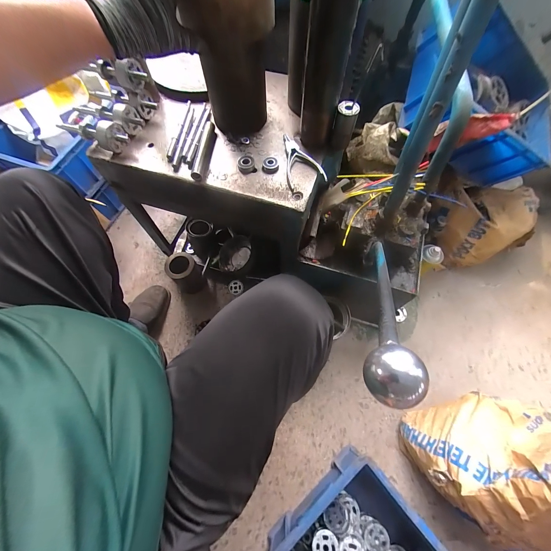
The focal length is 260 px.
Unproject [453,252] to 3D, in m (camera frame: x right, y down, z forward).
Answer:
(0.590, -0.076, 0.848)

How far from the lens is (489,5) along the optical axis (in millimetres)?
265

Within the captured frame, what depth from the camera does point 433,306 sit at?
2.720ft

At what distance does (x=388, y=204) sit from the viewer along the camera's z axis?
0.484 meters

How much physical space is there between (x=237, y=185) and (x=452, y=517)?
0.905 m

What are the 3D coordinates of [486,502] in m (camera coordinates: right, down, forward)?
(0.376, 0.404, 0.455)

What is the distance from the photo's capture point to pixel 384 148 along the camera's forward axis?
1.953 feet

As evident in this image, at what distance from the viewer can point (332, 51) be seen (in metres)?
0.388

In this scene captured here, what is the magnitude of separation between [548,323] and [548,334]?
3.8cm

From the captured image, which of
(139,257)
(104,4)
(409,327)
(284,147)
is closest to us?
(104,4)

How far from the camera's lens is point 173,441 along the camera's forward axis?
31.1cm

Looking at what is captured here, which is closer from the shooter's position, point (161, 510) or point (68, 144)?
point (161, 510)

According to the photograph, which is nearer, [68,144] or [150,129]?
[150,129]

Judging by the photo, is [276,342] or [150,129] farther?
[150,129]

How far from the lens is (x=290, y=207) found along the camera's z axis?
1.500ft

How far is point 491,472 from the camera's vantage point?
0.498 metres

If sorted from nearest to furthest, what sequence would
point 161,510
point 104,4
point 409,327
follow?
point 161,510
point 104,4
point 409,327

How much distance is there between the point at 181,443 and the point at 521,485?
0.541 m

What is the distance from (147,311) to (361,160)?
0.725 metres

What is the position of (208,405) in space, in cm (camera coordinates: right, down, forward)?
(-8.7, 16.7, 33.0)

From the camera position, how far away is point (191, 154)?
0.493 metres

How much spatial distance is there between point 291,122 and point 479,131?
0.381m

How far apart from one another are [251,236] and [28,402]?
0.711 meters
